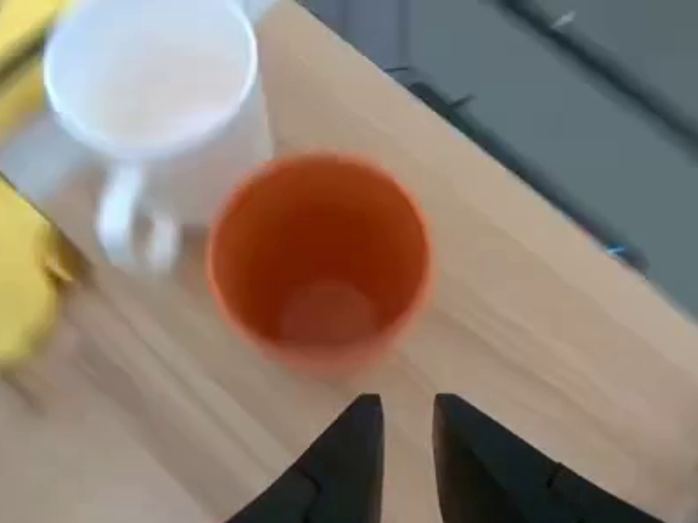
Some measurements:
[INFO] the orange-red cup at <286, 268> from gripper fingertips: 7 in
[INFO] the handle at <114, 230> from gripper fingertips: 7 in
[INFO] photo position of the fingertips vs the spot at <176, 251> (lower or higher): lower
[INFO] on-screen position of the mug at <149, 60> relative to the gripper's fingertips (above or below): above
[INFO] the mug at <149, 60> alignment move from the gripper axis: left: 4 in, up: 3 in
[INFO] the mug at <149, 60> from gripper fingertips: 9 in
